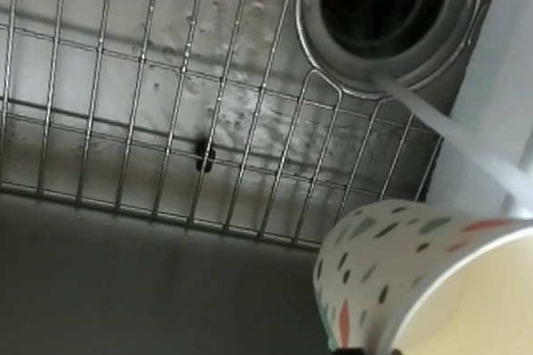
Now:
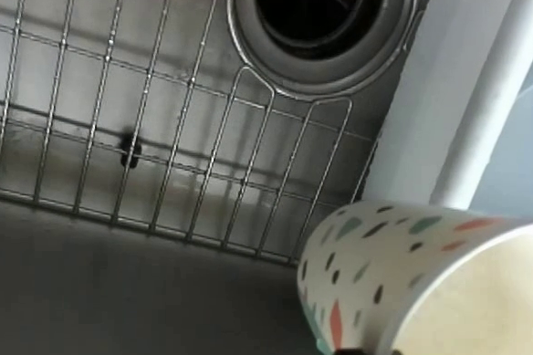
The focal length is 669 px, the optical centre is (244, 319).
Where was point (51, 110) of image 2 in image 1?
[131, 122]
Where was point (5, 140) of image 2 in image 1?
[89, 152]
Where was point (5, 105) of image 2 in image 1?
[90, 119]
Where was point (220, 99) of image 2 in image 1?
[290, 103]
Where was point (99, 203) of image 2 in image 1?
[175, 207]
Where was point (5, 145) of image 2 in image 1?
[89, 156]
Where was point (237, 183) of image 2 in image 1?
[306, 182]
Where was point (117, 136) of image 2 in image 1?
[192, 142]
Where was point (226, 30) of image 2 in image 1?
[295, 36]
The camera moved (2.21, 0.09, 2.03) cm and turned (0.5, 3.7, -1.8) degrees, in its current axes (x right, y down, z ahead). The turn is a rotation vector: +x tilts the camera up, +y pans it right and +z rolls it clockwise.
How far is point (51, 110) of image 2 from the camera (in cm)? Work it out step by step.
Same point in image 1: (131, 122)
Lens distortion: small
With the camera's turn undone = (131, 122) rotated by (-0.5, -3.7, 1.8) degrees = (93, 122)
Shift in x = 93 - 51 = 42 px
Pixels from centre = 93 - 244 = -151 px
Depth = (focal length * move right - pixels from centre * move ahead) / shift = (669 * 2.21 - (-151) * 2.03) / 42 = (1478.49 - (-306.53)) / 42 = 1785.02 / 42 = 42.5 cm
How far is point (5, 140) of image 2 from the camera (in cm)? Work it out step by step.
Same point in image 1: (89, 152)
Lens distortion: small
With the camera's turn undone = (89, 152) rotated by (-0.5, -3.7, 1.8) degrees = (48, 150)
Shift in x = 48 - 5 = 43 px
Pixels from centre = 48 - 244 = -196 px
Depth = (focal length * move right - pixels from centre * move ahead) / shift = (669 * 2.21 - (-196) * 2.03) / 43 = (1478.49 - (-397.88)) / 43 = 1876.37 / 43 = 43.6 cm
